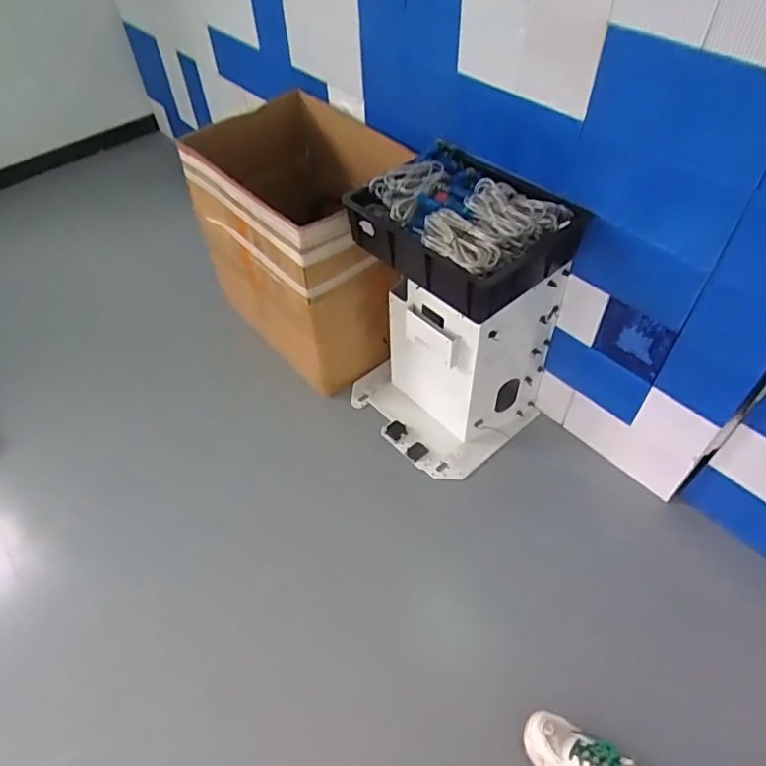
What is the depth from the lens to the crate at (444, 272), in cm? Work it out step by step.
Edge pixels: (354, 190), (518, 298)
Real span across the line of sight ≈ 38.1 cm
Apparent span = √((518 − 354)² + (298 − 190)²) = 196 px
Focal length ≈ 560 px
Depth = focal length × real span / apparent span = 560 × 38.1 / 196 = 108.9 cm
